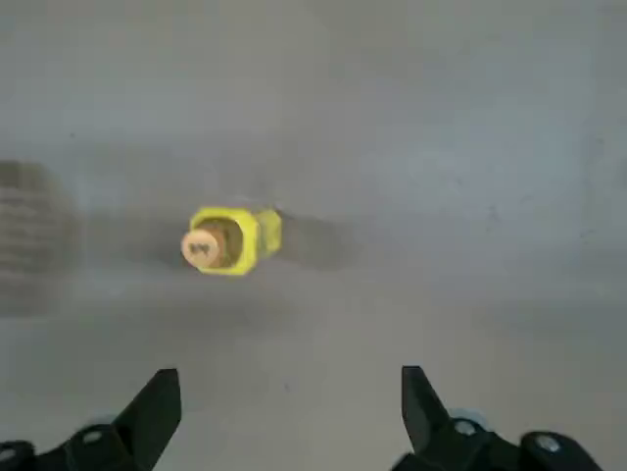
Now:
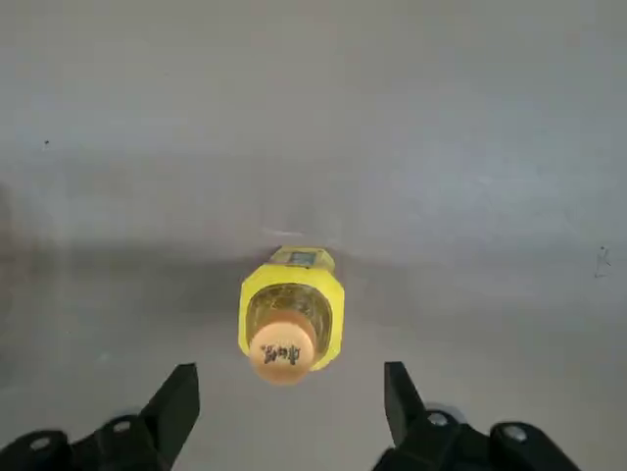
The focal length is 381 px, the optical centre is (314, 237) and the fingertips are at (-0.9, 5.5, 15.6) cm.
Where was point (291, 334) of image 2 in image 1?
[205, 237]
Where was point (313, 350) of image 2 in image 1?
[220, 249]
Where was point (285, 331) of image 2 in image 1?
[202, 236]
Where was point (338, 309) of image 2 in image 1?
[250, 232]
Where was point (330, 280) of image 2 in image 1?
[245, 214]
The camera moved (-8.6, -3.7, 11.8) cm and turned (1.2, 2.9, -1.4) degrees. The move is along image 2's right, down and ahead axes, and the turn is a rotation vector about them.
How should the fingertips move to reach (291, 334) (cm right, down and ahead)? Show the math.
Same point in image 1: (205, 237)
Lens distortion: small
Without the rotation = (205, 237) rotated by (-1.2, -2.9, 1.4) degrees = (184, 242)
Shift in x = 184 − 291 = -107 px
Pixels from centre = 184 − 314 = -130 px
Depth = (focal length × move right − pixels from centre × move ahead) ÷ shift = (381 × (-8.6) − (-130) × 11.8) ÷ (-107) = (-3276.6 − (-1534)) ÷ (-107) = -1742.6 ÷ (-107) = 16.3 cm
Right of the camera = (x − centre x) × depth ÷ focal length = (291 − 314) × 16.3 ÷ 381 = -1.0 cm
Down from the camera = (y − centre y) × depth ÷ focal length = (334 − 237) × 16.3 ÷ 381 = 4.1 cm
From the fingertips = (right, down, depth) − fingertips = (-1.0, 4.1, 16.3) − (-0.9, 5.5, 15.6) = (-0.1, -1.4, 0.7) cm
Would closing now pinch that exact spot? maybe
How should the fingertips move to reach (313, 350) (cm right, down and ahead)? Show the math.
Same point in image 1: (220, 249)
Lens distortion: small
Without the rotation = (220, 249) rotated by (-1.2, -2.9, 1.4) degrees = (199, 255)
Shift in x = 199 − 313 = -114 px
Pixels from centre = 199 − 314 = -115 px
Depth = (focal length × move right − pixels from centre × move ahead) ÷ shift = (381 × (-8.6) − (-115) × 11.8) ÷ (-114) = (-3276.6 − (-1357)) ÷ (-114) = -1919.6 ÷ (-114) = 16.8 cm
Right of the camera = (x − centre x) × depth ÷ focal length = (313 − 314) × 16.8 ÷ 381 = 0.0 cm
Down from the camera = (y − centre y) × depth ÷ focal length = (350 − 237) × 16.8 ÷ 381 = 5.0 cm
From the fingertips = (right, down, depth) − fingertips = (0.0, 5.0, 16.8) − (-0.9, 5.5, 15.6) = (0.9, -0.5, 1.2) cm
Would closing now pinch that exact spot? maybe
